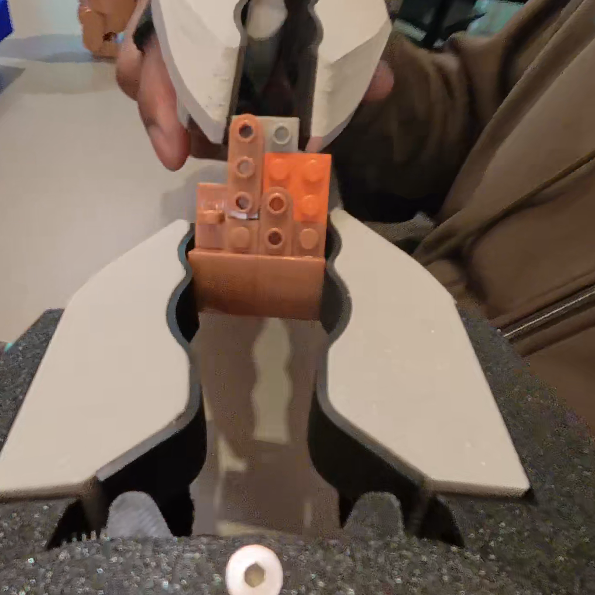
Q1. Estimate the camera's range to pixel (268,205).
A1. ~10.7 centimeters

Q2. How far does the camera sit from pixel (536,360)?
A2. ~21.5 centimeters

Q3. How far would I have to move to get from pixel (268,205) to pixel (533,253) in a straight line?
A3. ~17.4 centimeters

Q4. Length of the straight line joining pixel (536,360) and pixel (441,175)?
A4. ~19.5 centimeters

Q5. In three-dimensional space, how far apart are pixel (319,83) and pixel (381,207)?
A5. ~26.4 centimeters

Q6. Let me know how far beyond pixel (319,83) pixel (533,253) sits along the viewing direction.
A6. ~12.0 centimeters

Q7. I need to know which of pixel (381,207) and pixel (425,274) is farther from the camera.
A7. pixel (381,207)

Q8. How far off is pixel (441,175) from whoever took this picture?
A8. ~36.8 centimeters

